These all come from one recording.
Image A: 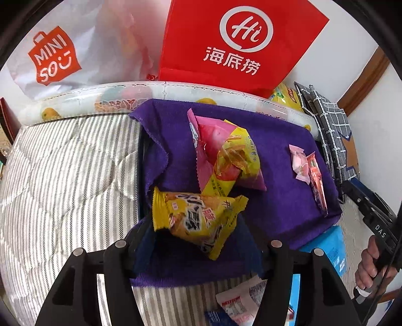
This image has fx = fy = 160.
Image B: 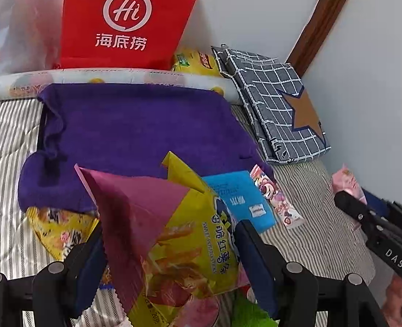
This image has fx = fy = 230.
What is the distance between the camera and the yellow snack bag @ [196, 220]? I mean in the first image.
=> Maybe 0.109 m.
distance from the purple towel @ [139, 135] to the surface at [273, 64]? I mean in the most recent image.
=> The distance is about 0.458 m.
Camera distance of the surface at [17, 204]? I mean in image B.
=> Close to 0.202 m.
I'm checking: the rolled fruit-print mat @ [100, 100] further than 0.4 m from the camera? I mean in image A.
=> No
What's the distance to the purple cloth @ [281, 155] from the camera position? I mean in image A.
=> 0.241 m from the camera.
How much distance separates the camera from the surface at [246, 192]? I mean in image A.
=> 0.190 m.
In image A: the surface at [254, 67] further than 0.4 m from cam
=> No
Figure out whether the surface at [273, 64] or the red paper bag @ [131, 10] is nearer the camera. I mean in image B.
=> The red paper bag @ [131, 10] is in front.
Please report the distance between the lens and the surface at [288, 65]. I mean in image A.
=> I'd say 0.190 m.
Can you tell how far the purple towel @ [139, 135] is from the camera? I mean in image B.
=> I'd say 0.342 m.
